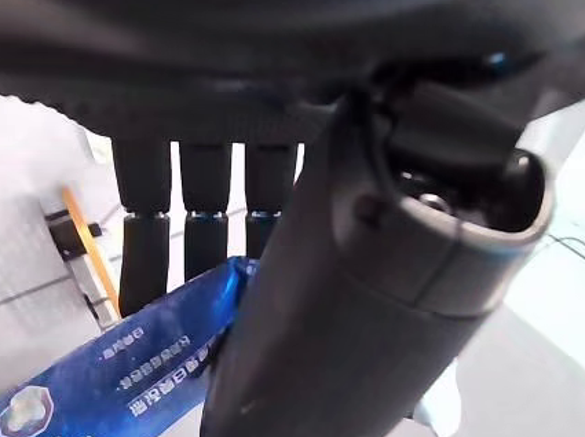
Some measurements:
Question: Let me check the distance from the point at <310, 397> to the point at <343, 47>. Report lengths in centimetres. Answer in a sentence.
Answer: The segment joining the point at <310, 397> and the point at <343, 47> has a length of 5.1 centimetres.

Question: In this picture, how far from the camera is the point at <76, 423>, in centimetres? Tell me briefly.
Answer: The depth of the point at <76, 423> is 8.7 centimetres.

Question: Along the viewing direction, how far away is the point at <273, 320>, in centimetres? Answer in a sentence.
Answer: The camera is separated from the point at <273, 320> by 6.6 centimetres.

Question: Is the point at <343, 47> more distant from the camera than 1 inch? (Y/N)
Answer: Y.

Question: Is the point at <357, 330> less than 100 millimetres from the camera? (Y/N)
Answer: Y.

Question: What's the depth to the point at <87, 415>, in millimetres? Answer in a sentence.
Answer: In this image, the depth of the point at <87, 415> is roughly 88 millimetres.

